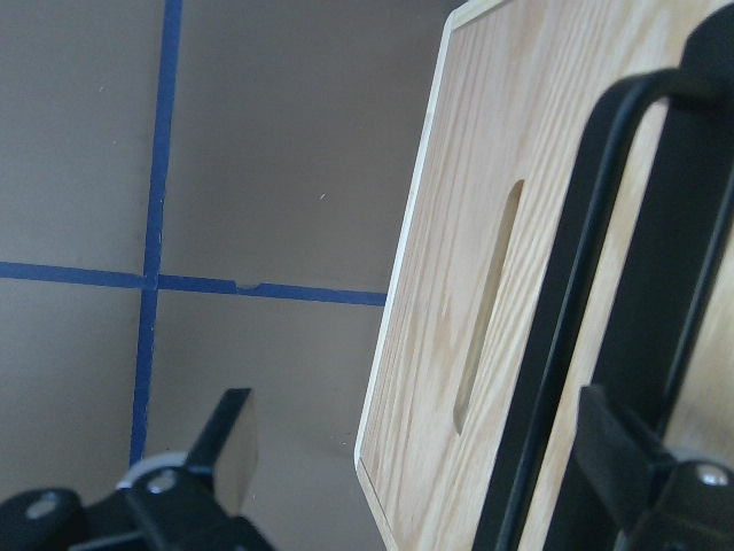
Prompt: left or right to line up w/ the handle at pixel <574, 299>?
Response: right

